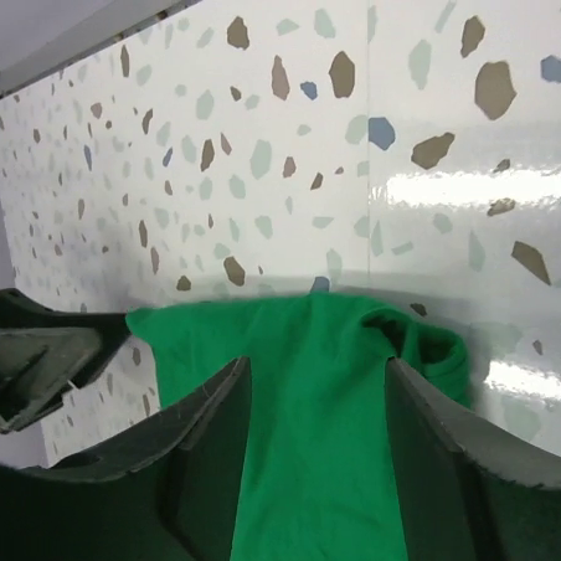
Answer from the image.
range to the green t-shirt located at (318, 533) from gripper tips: 124 mm
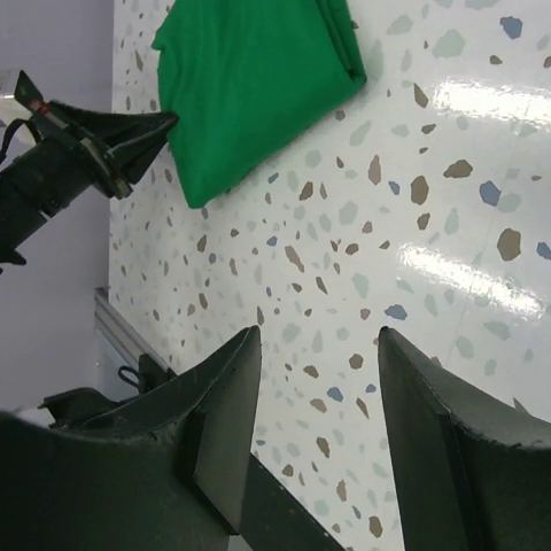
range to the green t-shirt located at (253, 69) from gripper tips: 281 mm
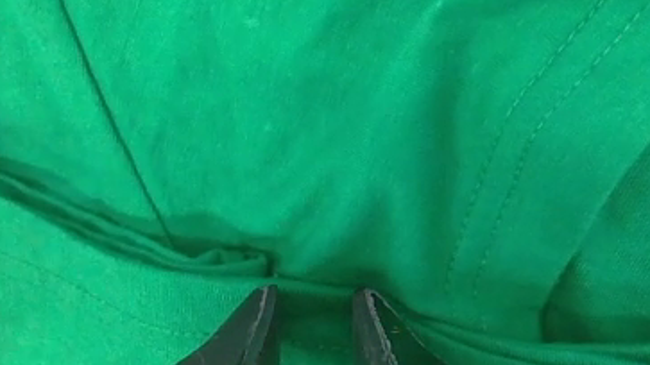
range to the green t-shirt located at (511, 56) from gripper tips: 64 mm
